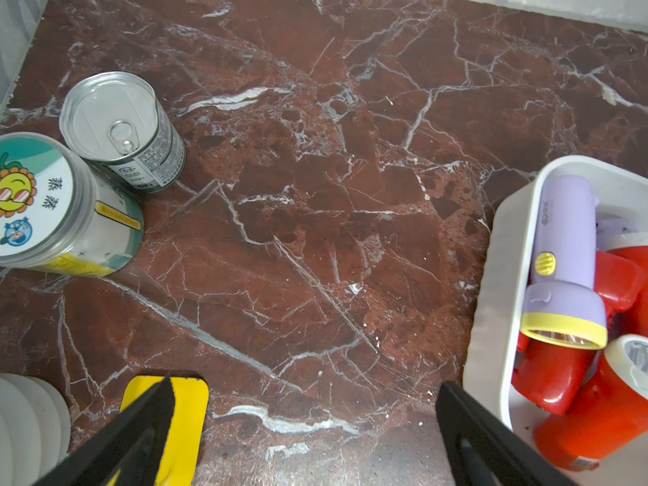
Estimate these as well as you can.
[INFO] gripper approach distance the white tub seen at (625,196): 0.179 metres
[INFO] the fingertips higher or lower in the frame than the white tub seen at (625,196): lower
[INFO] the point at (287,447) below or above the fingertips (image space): below
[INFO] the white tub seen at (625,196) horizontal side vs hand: right
